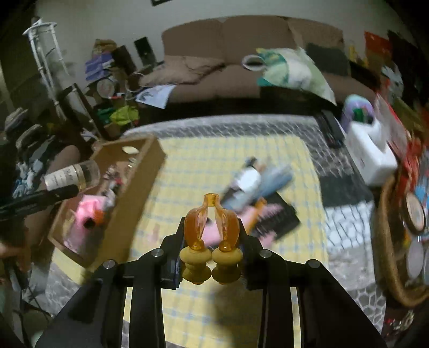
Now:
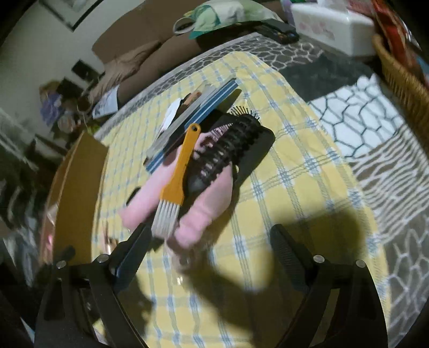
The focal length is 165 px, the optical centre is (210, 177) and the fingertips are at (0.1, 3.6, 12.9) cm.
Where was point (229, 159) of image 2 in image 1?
[273, 227]
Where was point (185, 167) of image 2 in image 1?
[252, 223]
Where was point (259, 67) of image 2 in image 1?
[307, 164]
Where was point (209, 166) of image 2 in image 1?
[263, 227]
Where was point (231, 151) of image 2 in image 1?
[277, 224]
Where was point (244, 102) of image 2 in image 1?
[292, 193]
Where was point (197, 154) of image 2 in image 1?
[260, 218]
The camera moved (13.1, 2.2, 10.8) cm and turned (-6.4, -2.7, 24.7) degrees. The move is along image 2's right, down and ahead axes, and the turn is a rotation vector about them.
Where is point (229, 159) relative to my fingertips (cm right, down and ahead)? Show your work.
In image 1: (273, 227)
Lens distortion: too large to triangulate
Depth by eye ≈ 16.4 cm
Right of the camera = (x - centre x) · depth / focal length = (229 - 210) · 16.4 / 165 = 1.9 cm
Down from the camera = (y - centre y) · depth / focal length = (159 - 177) · 16.4 / 165 = -1.8 cm
From the fingertips = (right, down, depth) - fingertips = (1.9, -1.8, 16.4) - (0.1, 3.6, 12.9) = (1.8, -5.4, 3.5) cm
Between the fingers? no
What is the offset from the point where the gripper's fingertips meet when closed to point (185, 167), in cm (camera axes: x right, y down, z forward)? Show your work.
In image 1: (252, 223)
Lens distortion: small
With the camera's turn undone = (252, 223) rotated by (6.4, 2.7, -24.7) degrees = (271, 182)
Shift in x = 271 - 185 = 86 px
Pixels from centre = 271 - 210 = 61 px
Depth = (focal length · move right - pixels from centre · move ahead) / shift = (165 · 13.1 - 61 · 10.8) / 86 = (2161.5 - 658.8) / 86 = 1502.7 / 86 = 17.5 cm
Right of the camera = (x - centre x) · depth / focal length = (185 - 210) · 17.5 / 165 = -2.7 cm
Down from the camera = (y - centre y) · depth / focal length = (167 - 177) · 17.5 / 165 = -1.1 cm
From the fingertips = (right, down, depth) - fingertips = (-2.7, -1.1, 17.5) - (0.1, 3.6, 12.9) = (-2.8, -4.7, 4.6) cm
Between the fingers? no
